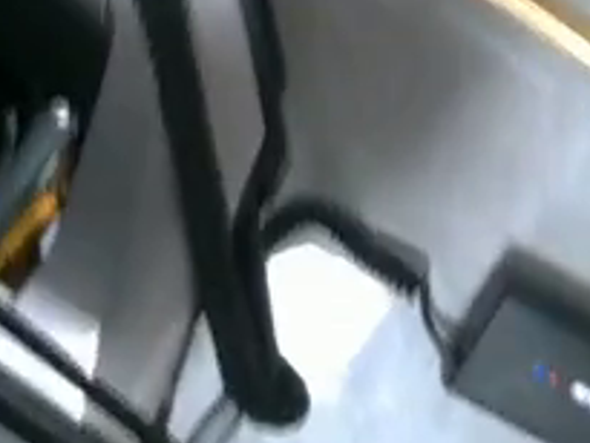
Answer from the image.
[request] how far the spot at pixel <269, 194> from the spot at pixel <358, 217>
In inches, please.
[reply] 10.4in
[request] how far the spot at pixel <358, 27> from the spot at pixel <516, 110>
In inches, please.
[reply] 5.4in
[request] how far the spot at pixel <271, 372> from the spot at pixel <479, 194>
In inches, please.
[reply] 11.6in
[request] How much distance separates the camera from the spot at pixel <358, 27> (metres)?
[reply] 0.718m
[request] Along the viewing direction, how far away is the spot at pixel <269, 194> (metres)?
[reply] 0.521m
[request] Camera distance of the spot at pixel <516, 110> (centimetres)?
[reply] 72.1cm
